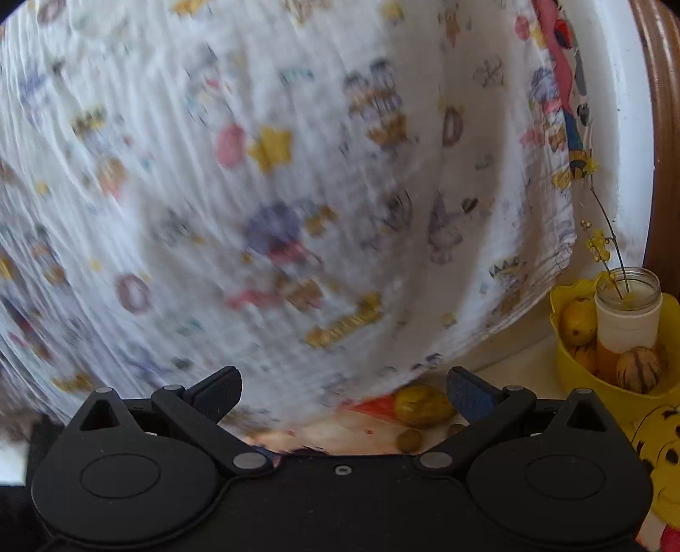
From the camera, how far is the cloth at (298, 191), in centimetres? 20.0
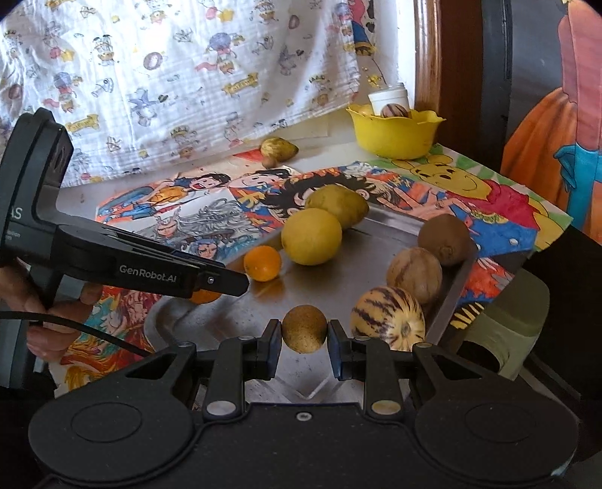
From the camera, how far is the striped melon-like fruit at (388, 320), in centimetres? 15.6
